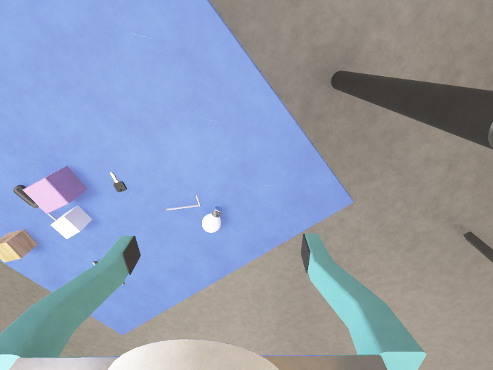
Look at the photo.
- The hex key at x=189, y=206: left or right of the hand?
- Left
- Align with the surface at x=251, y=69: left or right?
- Right
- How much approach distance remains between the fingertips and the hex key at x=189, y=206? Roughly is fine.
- 310 millimetres
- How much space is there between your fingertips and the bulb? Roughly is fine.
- 339 millimetres
